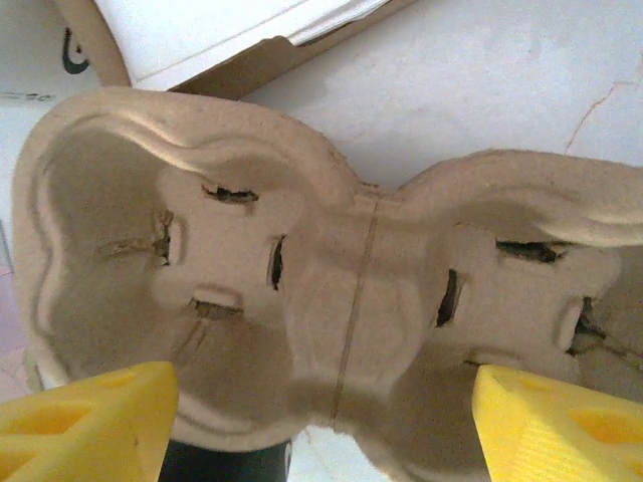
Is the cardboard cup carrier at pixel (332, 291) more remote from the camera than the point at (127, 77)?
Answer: no
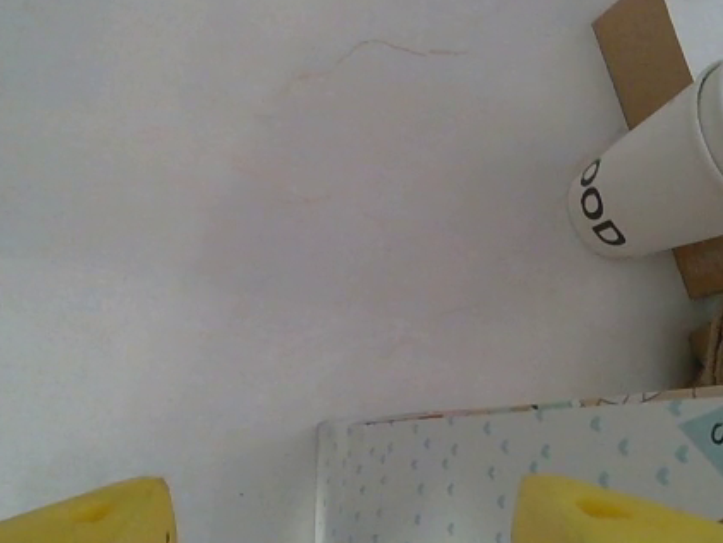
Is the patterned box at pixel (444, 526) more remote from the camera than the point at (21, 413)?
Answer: no
